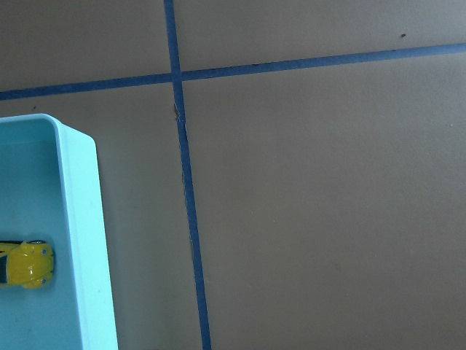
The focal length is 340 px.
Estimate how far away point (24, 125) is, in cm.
29.3
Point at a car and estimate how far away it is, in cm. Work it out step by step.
Location: (26, 262)
Opposite edges: (26, 242), (26, 287)
Apparent span = 287 - 242 = 45 px
Physical span ≈ 4.7 cm
Distance = focal length · physical span / apparent span = 340 · 4.7 / 45 = 35.5 cm
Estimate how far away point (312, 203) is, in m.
0.385
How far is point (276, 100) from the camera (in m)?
0.380
